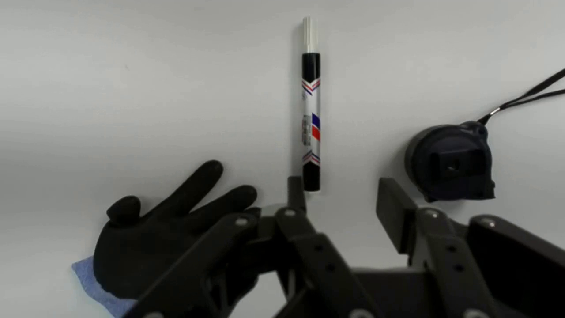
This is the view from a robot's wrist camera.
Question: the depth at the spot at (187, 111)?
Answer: 28.1 cm

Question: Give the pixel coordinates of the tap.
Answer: not in the image

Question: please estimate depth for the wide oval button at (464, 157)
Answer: not in the image

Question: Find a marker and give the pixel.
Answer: (311, 110)

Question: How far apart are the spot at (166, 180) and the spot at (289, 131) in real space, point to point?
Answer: 12.1 cm

